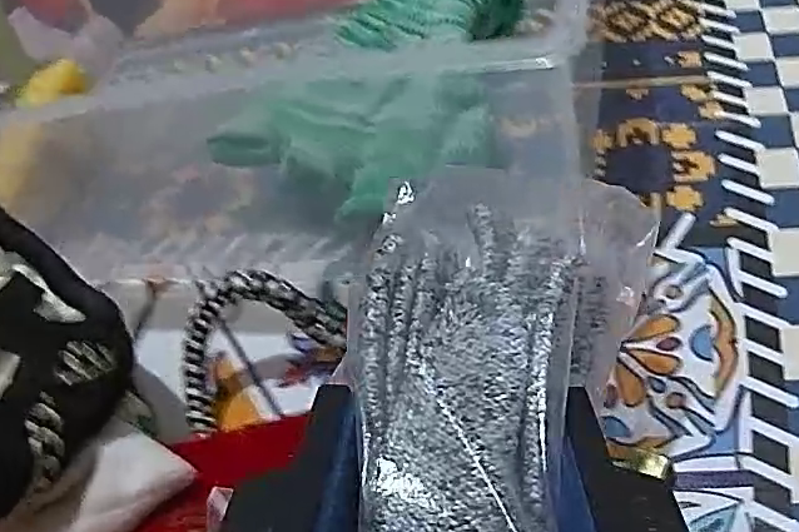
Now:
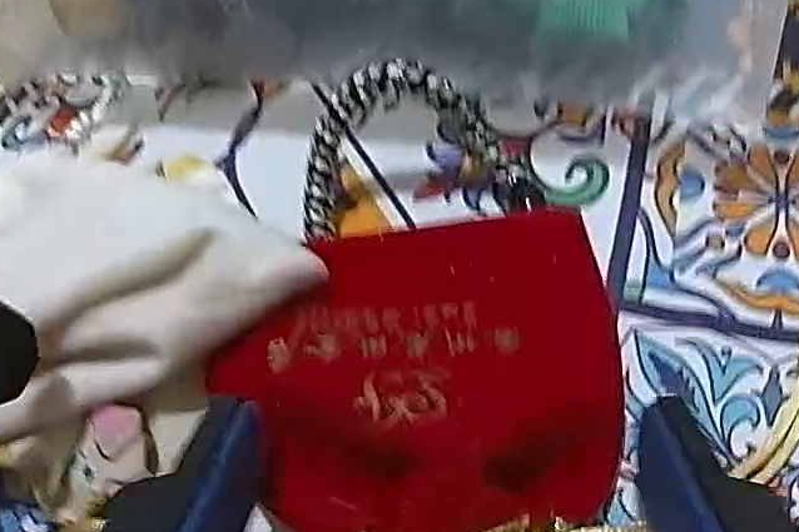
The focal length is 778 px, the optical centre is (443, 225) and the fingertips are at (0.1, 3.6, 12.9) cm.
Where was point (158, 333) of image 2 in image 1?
out of view
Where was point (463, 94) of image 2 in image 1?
[304, 291]
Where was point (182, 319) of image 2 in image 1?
[82, 526]
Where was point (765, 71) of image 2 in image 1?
[581, 225]
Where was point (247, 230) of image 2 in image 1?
[125, 443]
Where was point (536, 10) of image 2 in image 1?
[350, 211]
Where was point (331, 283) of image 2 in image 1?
[199, 482]
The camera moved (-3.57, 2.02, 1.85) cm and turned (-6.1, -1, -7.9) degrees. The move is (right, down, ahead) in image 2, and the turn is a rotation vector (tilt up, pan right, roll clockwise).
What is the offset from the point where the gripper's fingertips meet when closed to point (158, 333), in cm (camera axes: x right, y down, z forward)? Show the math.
Same point in image 1: out of view, so can't triangulate
Estimated depth ~ 12.8 cm
Right of the camera ~ -5.0 cm
Down from the camera ~ 1.9 cm
Offset = (right, down, depth) - fingertips = (-5.0, 1.9, 12.8) - (0.1, 3.6, 12.9) = (-5.1, -1.7, -0.1) cm
Would the fingertips close on that exact spot? no
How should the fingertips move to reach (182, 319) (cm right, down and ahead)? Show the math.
Same point in image 1: (82, 526)
Lens distortion: too large to triangulate
Estimated depth ~ 12.8 cm
Right of the camera ~ -4.5 cm
Down from the camera ~ 1.6 cm
Offset = (right, down, depth) - fingertips = (-4.5, 1.6, 12.8) - (0.1, 3.6, 12.9) = (-4.6, -2.0, -0.1) cm
Would the fingertips close on that exact spot? no
